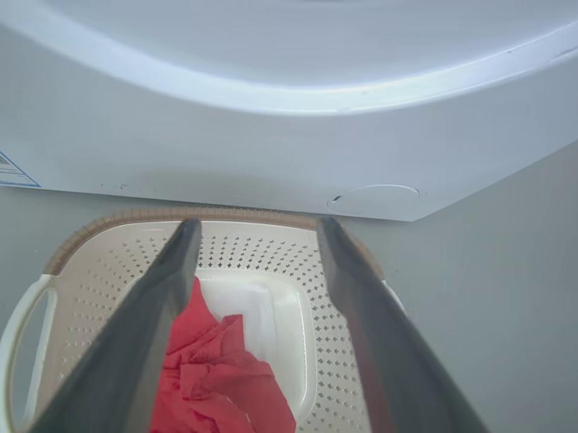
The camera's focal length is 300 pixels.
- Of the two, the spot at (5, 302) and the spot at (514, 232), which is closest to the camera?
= spot at (5, 302)
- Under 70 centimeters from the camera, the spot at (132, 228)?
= yes
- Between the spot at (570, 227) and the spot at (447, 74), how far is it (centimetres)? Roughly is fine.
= 62
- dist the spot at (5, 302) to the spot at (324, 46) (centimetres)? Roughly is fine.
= 43
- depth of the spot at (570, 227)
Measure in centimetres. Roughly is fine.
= 63
